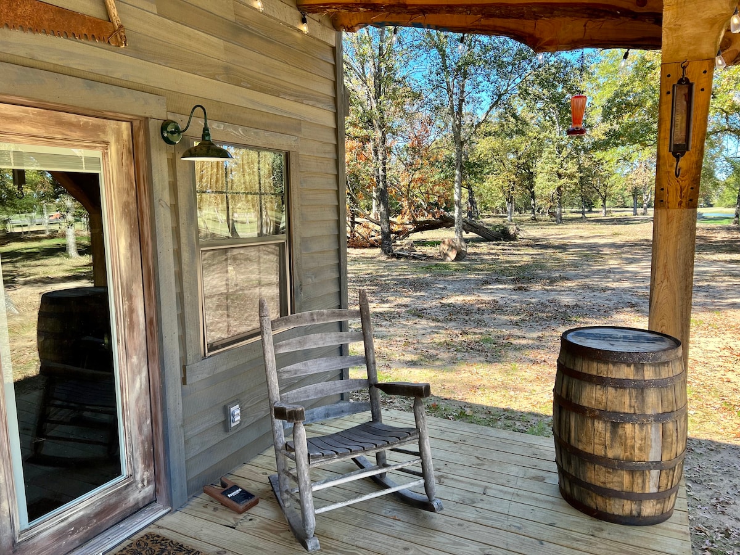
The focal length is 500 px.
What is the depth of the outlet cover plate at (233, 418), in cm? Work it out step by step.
Edges: (233, 402), (234, 427)
True size ≈ 13.7 cm
Size in pixels = √((234 − 233)² + (427 − 402)²) = 25 px
Distance = focal length × true size / size in pixels = 500 × 13.7 / 25 = 274.0 cm
